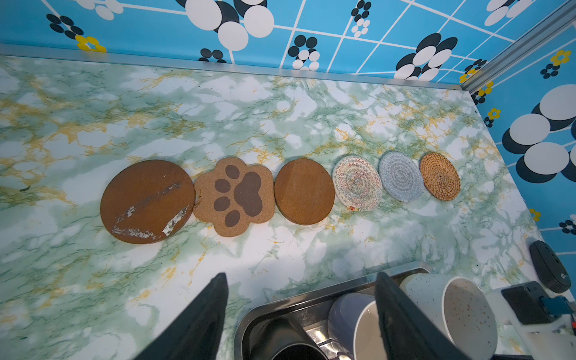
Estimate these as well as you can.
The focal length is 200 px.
In OpenGL-style texture coordinates with v = 0 at the bottom of the image, which has the greater v, the speckled cream cup or the scuffed brown disc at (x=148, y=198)?
[a] the speckled cream cup
[b] the scuffed brown disc
-> b
From the camera's spot, on which side of the scuffed brown disc should I tell someone to look for the speckled cream cup, left or right?
[a] right
[b] left
-> a
Calling sorted(objects, key=lambda o: o.y) on pixel coordinates with y pointing down, which is first, the speckled cream cup or the scuffed brown disc?
[a] the scuffed brown disc
[b] the speckled cream cup
-> a
To keep a tool well away from the scuffed brown disc, on which side of the speckled cream cup should it wait, right or left in the image?
[a] right
[b] left
-> a
